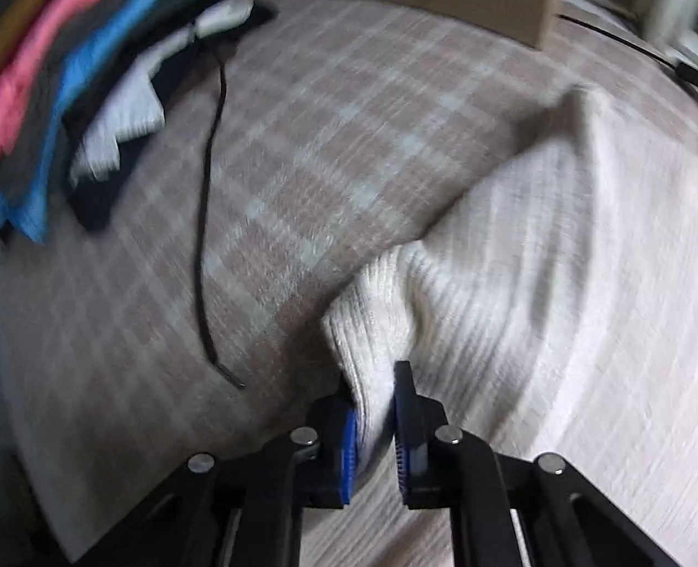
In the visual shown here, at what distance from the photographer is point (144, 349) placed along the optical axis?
0.543 ft

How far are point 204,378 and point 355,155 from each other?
0.434 ft

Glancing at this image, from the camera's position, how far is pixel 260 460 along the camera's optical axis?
0.235 feet

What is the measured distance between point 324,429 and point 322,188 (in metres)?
0.112

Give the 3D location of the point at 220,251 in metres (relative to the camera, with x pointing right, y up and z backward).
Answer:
(-0.067, 0.017, -0.167)

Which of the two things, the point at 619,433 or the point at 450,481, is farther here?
the point at 619,433

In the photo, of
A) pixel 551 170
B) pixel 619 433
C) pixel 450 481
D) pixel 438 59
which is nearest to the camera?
pixel 450 481

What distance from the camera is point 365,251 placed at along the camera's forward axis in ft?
0.475

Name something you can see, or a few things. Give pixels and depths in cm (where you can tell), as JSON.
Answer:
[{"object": "black cord", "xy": [205, 190]}, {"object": "garment", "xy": [594, 299], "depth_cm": 11.0}]

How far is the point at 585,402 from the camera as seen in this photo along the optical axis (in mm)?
106

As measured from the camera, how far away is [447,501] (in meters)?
0.065

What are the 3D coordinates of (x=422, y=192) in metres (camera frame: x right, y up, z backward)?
(0.033, 0.041, -0.145)

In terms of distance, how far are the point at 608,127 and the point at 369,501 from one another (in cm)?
21.4

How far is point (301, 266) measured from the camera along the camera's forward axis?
151 mm

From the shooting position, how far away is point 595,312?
0.110m

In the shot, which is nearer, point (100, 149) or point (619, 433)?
point (619, 433)

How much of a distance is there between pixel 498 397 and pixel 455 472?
0.049 m

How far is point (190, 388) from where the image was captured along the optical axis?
0.151 m
